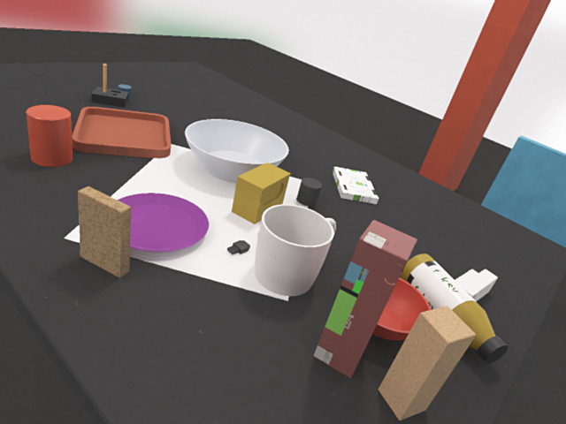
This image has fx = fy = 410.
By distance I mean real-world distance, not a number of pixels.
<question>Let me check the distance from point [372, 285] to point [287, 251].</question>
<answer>Around 12.2 centimeters.</answer>
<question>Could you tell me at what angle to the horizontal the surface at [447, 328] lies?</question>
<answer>Around 0 deg.</answer>
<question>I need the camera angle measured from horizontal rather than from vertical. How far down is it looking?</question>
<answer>Around 31 deg.</answer>
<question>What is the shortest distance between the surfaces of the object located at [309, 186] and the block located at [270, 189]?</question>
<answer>Around 3.7 centimeters.</answer>
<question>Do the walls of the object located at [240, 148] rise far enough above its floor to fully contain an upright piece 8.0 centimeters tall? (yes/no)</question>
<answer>No.</answer>
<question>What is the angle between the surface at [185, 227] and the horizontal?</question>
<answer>Around 0 deg.</answer>
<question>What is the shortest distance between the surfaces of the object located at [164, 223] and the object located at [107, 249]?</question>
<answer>Around 2.1 centimeters.</answer>
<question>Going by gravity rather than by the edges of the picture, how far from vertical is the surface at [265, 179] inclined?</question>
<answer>Around 90 deg.</answer>
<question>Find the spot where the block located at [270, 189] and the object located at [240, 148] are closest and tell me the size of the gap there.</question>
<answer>Around 0.5 centimeters.</answer>
